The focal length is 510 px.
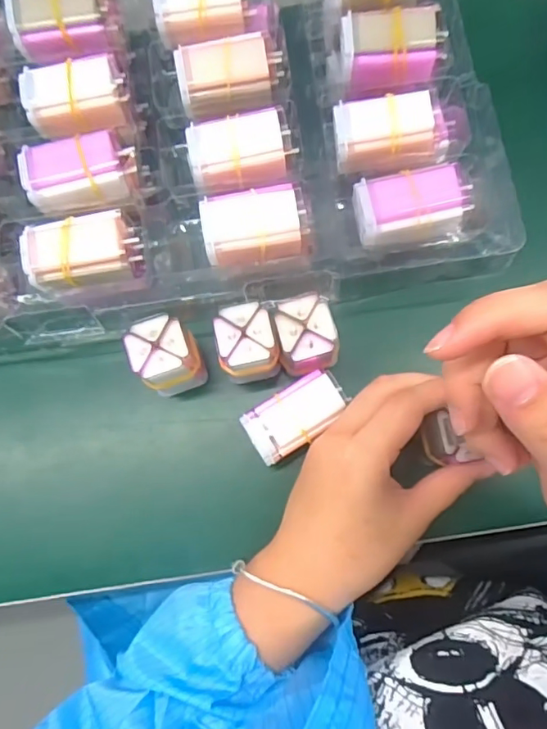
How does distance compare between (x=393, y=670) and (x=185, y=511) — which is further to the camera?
(x=185, y=511)

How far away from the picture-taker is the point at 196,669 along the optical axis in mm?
257

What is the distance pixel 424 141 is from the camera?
297 millimetres

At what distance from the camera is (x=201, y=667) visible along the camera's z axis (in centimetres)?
25.6

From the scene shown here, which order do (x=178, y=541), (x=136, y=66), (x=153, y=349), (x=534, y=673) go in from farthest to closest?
(x=136, y=66) > (x=178, y=541) > (x=153, y=349) > (x=534, y=673)

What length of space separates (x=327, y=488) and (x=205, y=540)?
0.328 ft

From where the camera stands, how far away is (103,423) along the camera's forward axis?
337mm

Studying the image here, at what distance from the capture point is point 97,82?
1.026 ft

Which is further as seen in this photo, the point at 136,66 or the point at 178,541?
the point at 136,66

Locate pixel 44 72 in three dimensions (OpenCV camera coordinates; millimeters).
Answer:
(-137, -175, 308)

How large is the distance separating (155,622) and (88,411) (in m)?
0.14

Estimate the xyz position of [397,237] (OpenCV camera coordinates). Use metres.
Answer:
(0.071, -0.072, 0.293)

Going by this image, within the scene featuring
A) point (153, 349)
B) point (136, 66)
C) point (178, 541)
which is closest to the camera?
point (153, 349)

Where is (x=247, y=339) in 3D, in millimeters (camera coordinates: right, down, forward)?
(-14, -14, 285)

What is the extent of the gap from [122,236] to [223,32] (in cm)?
15.3

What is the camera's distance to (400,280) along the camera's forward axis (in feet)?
1.13

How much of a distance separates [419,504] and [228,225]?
18.5 centimetres

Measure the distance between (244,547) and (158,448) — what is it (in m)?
0.08

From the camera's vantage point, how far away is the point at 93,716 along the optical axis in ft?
0.86

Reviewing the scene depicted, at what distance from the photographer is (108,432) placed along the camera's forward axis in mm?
335

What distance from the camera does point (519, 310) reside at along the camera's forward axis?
0.536 feet

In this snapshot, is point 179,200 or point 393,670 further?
point 179,200

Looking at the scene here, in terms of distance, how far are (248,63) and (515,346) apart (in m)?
0.23
